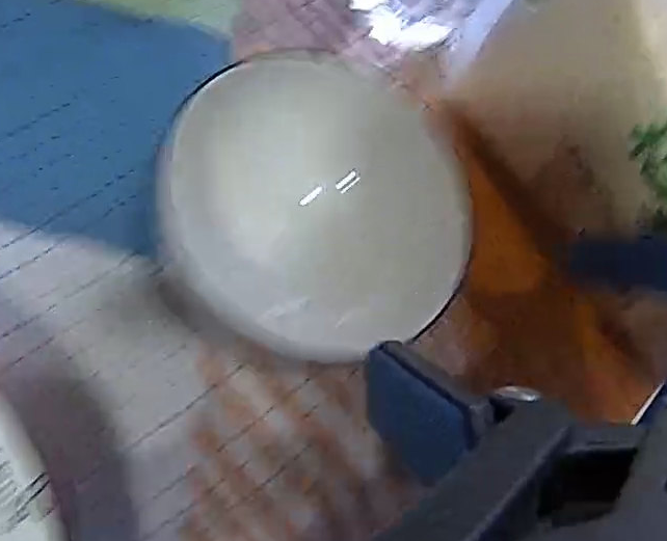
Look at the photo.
**Question:** Is the spot at pixel (x=424, y=188) located more distant from the camera compared to the spot at pixel (x=37, y=539)? Return a boolean.
**Answer:** true

**Question:** Can you tell how far the spot at pixel (x=568, y=288) is from the camera (cm)? Leave out the unit.
**Answer:** 37.1

**Question:** Give me the depth of the spot at pixel (x=584, y=143). Measure in cm. Leave out the unit.
**Answer:** 30.7

**Question:** what is distance between the spot at pixel (x=568, y=288) and the spot at pixel (x=465, y=22)
Measure in cm. Leave out the unit.
**Answer:** 13.8

**Question:** Between the spot at pixel (x=96, y=104) and the spot at pixel (x=648, y=522), which is nearer the lens?
**Answer:** spot at pixel (x=648, y=522)

**Question:** The spot at pixel (x=465, y=22): less than 60 centimetres from camera? Return a boolean.
**Answer:** true

